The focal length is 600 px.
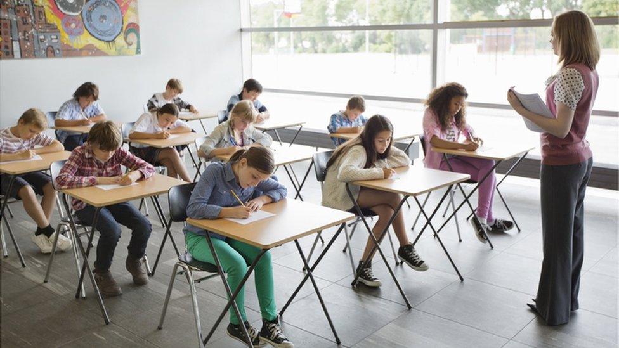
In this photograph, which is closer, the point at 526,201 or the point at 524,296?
the point at 524,296

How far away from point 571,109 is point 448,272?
1.42 metres

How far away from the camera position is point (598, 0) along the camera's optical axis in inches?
210

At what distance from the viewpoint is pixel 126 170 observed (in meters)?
3.63

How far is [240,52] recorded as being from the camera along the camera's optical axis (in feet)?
28.6

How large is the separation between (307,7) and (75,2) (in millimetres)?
2877

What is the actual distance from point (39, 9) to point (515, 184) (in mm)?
5319

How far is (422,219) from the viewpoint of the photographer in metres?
5.02

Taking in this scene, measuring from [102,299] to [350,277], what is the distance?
1.48 metres

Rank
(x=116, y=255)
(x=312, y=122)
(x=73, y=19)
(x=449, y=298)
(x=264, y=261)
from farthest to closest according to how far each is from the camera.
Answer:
(x=312, y=122), (x=73, y=19), (x=116, y=255), (x=449, y=298), (x=264, y=261)

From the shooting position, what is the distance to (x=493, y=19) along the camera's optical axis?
19.8 feet

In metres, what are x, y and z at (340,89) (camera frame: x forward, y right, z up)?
(7.70, 0.40, 1.10)

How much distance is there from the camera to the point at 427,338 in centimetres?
293

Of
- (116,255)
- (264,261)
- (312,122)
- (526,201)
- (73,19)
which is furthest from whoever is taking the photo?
(312,122)

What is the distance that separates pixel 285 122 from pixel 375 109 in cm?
171

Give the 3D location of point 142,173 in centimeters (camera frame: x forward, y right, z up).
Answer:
(347, -98, 0)

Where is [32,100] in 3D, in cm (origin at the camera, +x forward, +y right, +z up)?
(641, -299, 79)

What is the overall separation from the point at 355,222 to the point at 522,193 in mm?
2457

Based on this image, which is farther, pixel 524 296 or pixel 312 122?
pixel 312 122

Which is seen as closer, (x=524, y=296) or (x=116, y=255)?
(x=524, y=296)

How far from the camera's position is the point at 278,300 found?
338 cm

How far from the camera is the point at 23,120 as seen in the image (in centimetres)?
409

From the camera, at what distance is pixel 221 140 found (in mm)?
4551
